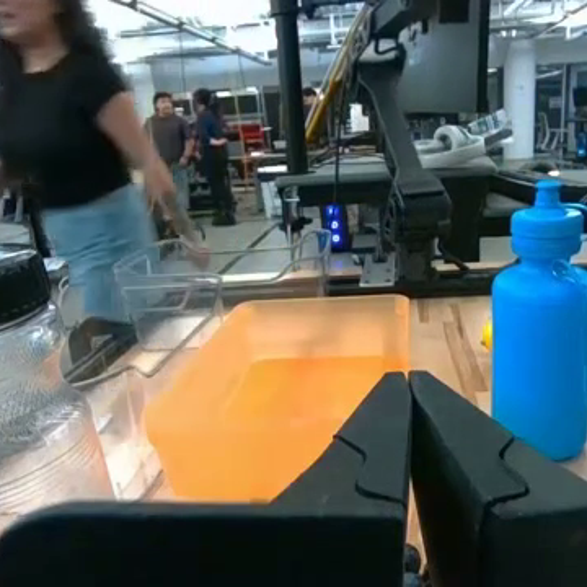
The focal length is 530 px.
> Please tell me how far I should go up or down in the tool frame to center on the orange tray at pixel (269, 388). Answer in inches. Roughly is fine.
down: 8
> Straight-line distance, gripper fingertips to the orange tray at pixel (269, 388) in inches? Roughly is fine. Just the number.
17
